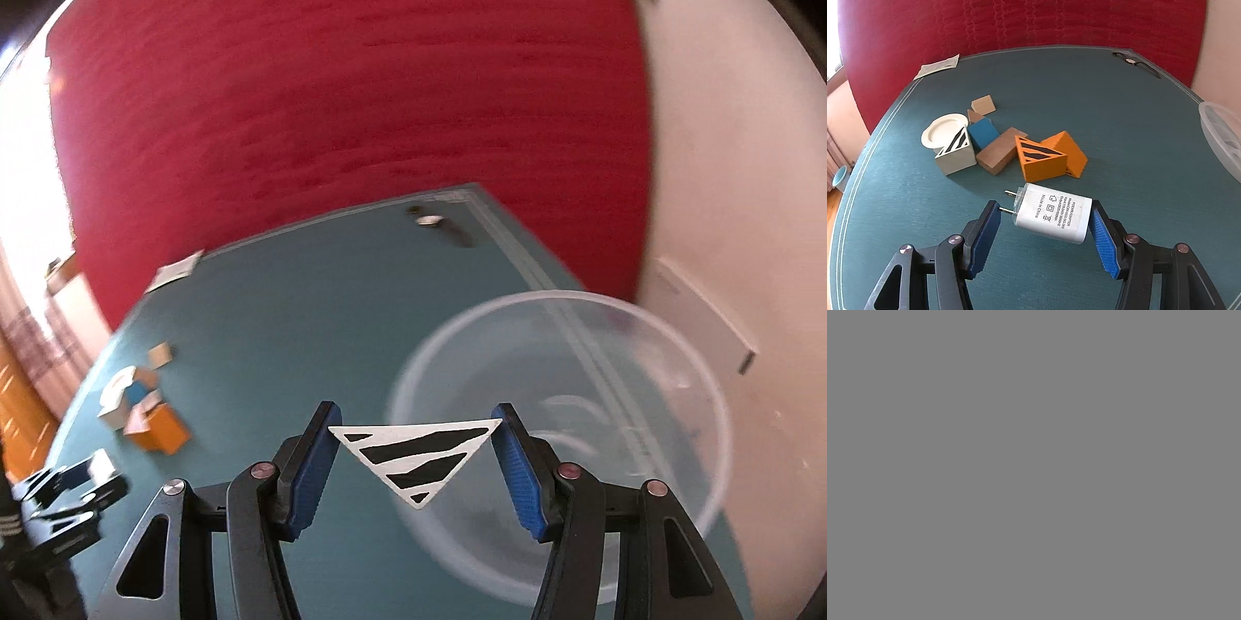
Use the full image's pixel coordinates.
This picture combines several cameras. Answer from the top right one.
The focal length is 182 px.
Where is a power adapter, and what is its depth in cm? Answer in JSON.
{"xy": [1051, 215], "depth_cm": 10.1}
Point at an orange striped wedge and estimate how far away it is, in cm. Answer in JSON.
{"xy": [1041, 160], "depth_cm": 15.9}
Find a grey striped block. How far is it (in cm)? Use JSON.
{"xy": [955, 152], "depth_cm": 16.8}
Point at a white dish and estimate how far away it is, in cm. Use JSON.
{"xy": [943, 130], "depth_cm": 20.5}
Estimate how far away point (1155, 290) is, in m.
0.10
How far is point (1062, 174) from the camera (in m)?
0.18
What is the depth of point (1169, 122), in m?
0.25
